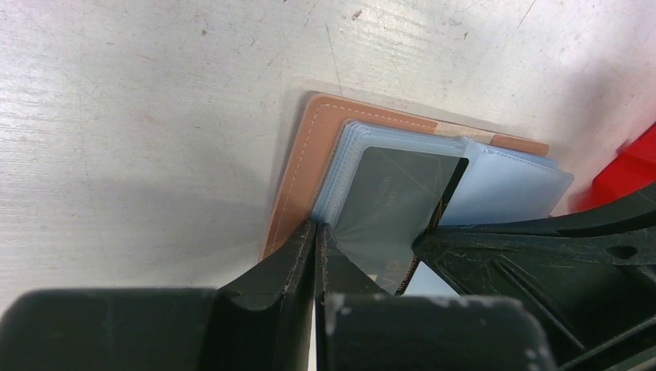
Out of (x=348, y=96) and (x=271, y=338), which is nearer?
(x=271, y=338)

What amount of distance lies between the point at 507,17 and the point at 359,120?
0.074 m

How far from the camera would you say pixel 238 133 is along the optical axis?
0.369ft

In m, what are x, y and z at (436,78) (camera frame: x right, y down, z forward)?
(0.043, -0.042, 0.136)

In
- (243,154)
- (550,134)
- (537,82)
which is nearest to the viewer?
(243,154)

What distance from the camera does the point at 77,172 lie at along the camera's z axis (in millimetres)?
98

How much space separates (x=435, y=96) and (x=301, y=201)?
6.8cm

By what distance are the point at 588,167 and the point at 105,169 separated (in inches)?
10.50

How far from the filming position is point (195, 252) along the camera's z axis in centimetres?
12.8

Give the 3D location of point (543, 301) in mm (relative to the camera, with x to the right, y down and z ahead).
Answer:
(92, 50, 145)

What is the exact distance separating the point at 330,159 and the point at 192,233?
57 millimetres

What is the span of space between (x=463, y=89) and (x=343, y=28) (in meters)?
0.064

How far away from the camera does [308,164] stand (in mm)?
127

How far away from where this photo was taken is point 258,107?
0.364 feet

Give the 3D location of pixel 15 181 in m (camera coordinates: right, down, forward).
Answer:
(-0.084, -0.001, 0.092)

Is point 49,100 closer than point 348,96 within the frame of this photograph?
Yes

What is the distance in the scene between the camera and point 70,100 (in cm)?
8.9

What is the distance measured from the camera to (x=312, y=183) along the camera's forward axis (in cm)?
13.1

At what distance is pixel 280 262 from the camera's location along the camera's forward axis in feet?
0.311

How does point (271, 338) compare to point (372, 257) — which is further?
point (372, 257)

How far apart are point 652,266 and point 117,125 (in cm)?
18.7

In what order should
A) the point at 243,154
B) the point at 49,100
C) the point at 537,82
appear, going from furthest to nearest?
the point at 537,82 > the point at 243,154 > the point at 49,100

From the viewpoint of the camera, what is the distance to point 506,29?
0.457ft
